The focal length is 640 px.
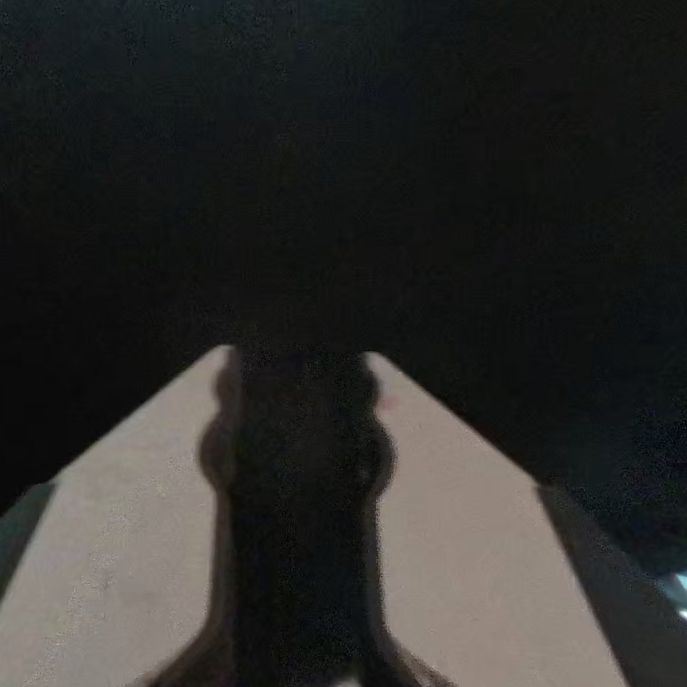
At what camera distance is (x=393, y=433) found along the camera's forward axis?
0.10 m

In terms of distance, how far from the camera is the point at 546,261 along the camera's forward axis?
18.3 cm

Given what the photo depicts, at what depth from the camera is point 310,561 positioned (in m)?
0.19

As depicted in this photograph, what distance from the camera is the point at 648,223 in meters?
0.18

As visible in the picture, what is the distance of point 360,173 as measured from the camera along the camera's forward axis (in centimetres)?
19.2

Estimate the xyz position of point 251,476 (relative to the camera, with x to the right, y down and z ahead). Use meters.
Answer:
(-0.028, 0.041, 0.189)

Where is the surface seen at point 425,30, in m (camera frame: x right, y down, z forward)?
(0.021, -0.084, 0.192)

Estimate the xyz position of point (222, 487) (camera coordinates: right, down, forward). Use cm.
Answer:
(-2.0, 2.5, 10.3)

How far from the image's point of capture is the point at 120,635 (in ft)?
0.22

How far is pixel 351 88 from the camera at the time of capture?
19.4 cm

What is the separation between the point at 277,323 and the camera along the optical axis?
19.3 cm

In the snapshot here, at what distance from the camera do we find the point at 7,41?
225 mm
